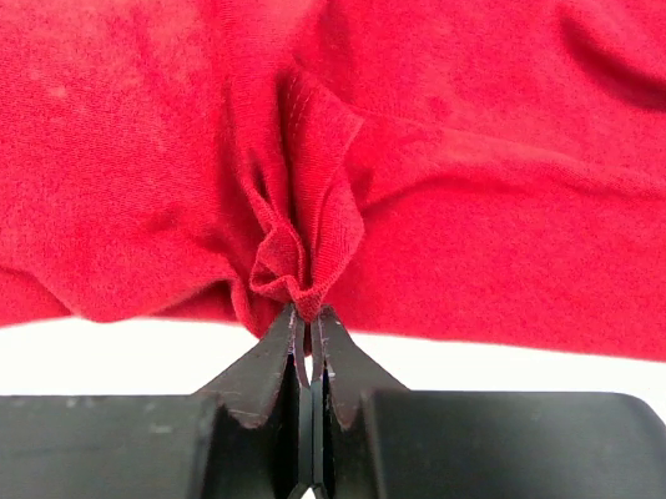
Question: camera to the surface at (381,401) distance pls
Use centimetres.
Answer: 3.4 centimetres

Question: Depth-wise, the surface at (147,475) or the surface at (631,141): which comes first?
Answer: the surface at (147,475)

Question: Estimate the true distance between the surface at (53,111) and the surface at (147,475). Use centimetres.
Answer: 16.9 centimetres

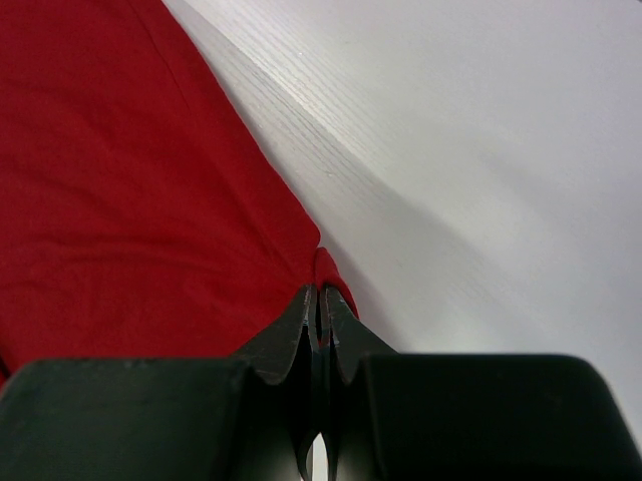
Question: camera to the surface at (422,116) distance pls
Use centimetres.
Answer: 23.5 centimetres

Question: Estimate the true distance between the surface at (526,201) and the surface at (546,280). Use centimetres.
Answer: 4.5 centimetres

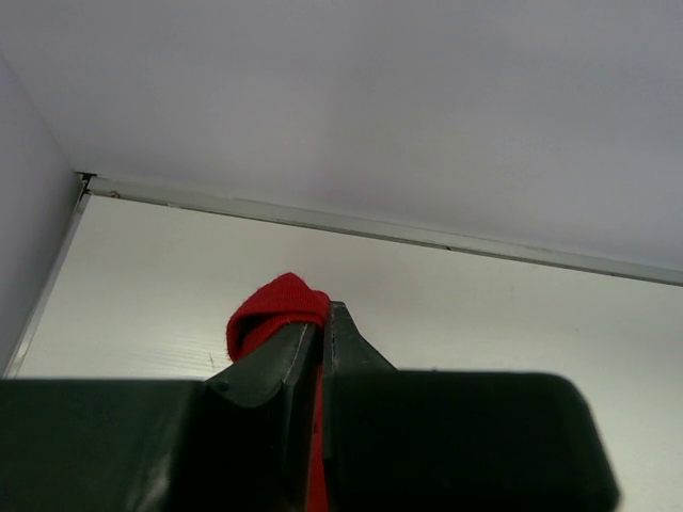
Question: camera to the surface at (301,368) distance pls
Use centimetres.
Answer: 8.6 centimetres

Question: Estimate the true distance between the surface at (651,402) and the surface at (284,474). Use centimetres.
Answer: 64.2 centimetres

